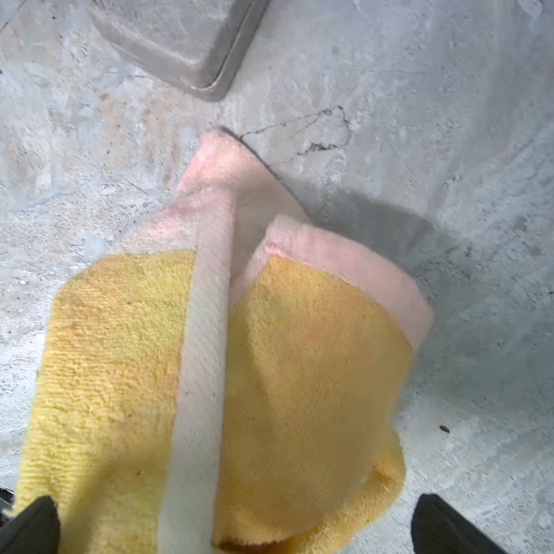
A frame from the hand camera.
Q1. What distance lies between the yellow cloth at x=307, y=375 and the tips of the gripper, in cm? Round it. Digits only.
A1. 4

